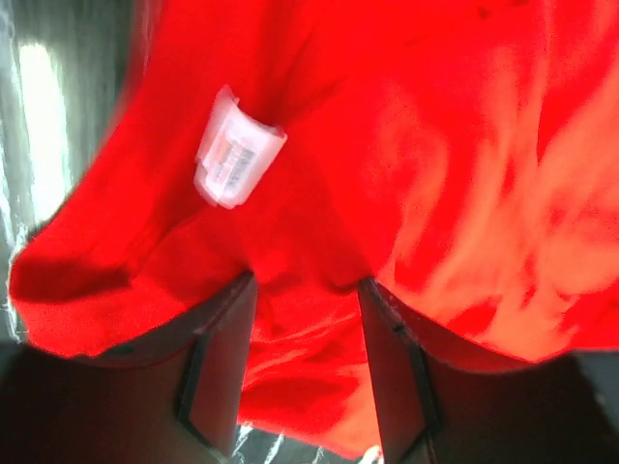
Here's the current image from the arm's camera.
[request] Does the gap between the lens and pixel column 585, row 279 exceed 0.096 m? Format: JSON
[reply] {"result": true}
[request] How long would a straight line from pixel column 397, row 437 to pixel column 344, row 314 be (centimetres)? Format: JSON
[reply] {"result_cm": 7.4}
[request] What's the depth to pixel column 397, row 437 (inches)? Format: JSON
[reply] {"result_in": 3.4}
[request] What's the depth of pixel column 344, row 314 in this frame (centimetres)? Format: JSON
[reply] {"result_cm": 15.8}
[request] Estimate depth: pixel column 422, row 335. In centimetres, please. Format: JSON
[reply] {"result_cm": 8.7}
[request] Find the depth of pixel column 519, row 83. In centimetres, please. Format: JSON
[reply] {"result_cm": 13.0}
